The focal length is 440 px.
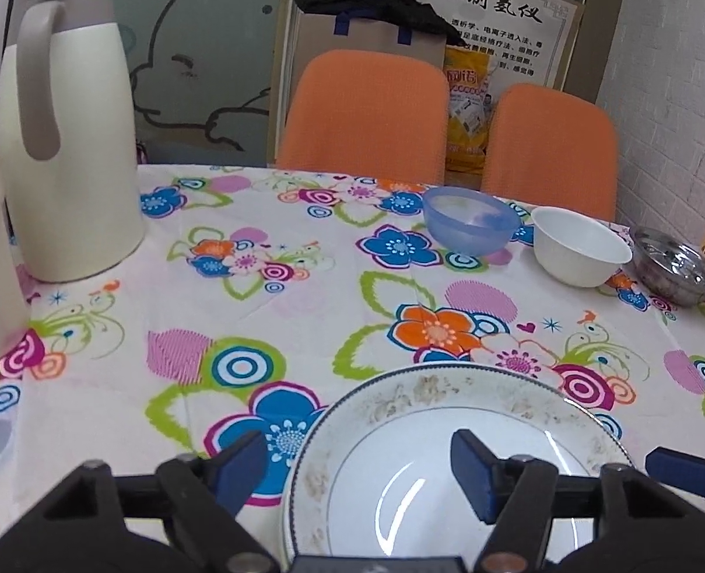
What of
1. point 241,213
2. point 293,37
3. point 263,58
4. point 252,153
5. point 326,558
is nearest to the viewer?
point 326,558

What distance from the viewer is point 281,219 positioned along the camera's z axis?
441mm

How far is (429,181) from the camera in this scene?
3.033ft

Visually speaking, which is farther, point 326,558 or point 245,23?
point 245,23

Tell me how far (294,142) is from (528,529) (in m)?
0.953

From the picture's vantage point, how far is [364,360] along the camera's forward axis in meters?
0.283

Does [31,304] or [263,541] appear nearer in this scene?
[263,541]

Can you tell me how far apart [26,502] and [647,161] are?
4.530 feet

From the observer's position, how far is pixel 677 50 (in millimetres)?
801

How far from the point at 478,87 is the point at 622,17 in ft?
2.004

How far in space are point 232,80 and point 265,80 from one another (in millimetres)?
115

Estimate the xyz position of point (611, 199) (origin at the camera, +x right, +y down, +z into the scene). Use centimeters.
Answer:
(65.5, -23.9, 95.7)

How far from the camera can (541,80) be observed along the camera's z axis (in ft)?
4.174

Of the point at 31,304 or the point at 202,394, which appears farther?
the point at 31,304

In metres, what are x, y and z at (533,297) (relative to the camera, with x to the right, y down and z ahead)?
(0.164, 0.008, 0.373)

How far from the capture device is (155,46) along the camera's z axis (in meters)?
1.265

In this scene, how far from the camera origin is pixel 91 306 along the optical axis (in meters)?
0.296

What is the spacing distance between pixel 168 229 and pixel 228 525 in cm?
38.6

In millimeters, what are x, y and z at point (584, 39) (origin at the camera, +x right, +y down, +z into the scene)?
(757, -865, 1150)

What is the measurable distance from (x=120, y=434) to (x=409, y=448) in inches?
6.32

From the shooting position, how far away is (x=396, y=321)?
1.054 ft

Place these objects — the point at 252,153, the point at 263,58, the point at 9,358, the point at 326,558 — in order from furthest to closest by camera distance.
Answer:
the point at 252,153 > the point at 263,58 > the point at 9,358 > the point at 326,558

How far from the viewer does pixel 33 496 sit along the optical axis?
164 mm
